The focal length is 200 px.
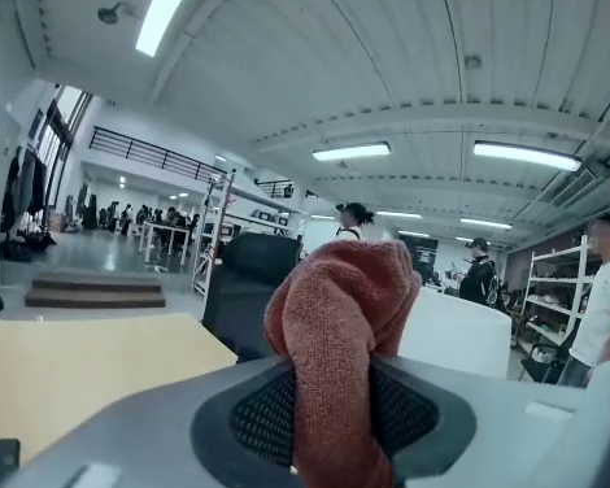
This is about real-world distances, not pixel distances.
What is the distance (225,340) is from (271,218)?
3.25 metres

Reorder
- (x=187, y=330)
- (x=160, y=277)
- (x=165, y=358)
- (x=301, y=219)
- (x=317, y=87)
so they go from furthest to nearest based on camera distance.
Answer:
(x=301, y=219) > (x=160, y=277) > (x=317, y=87) > (x=187, y=330) > (x=165, y=358)

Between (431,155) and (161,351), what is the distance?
3.57m

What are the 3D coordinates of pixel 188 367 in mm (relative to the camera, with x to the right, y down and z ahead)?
(-326, 330, 442)

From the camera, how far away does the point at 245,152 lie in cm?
354.5

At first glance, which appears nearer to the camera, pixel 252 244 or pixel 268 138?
pixel 252 244

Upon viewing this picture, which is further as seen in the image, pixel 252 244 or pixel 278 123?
pixel 278 123

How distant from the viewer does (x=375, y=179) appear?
13.291ft

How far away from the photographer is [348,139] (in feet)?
9.27

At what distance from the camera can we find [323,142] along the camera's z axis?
9.903 feet

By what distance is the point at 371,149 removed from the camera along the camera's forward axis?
90.91 inches

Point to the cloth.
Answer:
(338, 313)

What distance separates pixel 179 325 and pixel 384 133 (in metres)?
3.02

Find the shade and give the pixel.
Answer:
(460,335)

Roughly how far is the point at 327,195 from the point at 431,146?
109.44 inches

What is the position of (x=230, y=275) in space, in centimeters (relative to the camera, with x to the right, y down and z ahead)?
(-29.3, 12.2, 74.5)

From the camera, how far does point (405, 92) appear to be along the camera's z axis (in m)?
1.61

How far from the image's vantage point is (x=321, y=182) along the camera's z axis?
15.695ft

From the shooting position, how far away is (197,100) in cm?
240.2
